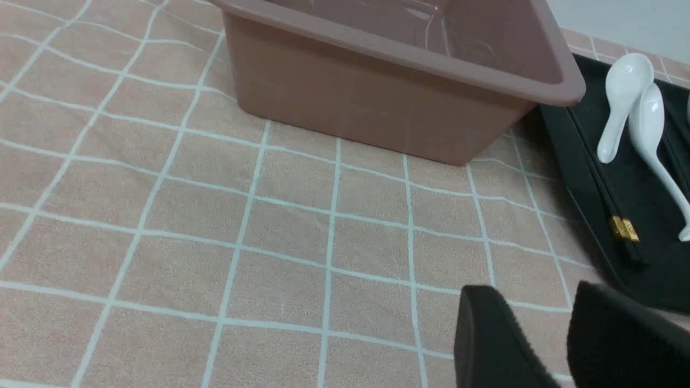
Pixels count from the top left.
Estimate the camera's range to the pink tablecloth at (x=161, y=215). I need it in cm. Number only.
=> 24.6
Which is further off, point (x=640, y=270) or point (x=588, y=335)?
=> point (x=640, y=270)
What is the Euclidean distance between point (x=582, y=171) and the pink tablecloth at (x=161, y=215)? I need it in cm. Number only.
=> 27.8
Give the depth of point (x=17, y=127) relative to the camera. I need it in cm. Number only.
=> 25.8
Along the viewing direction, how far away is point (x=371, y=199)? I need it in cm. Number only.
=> 29.4
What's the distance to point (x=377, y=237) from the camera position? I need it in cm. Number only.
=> 27.5
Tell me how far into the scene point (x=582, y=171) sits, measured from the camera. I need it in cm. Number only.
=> 34.4
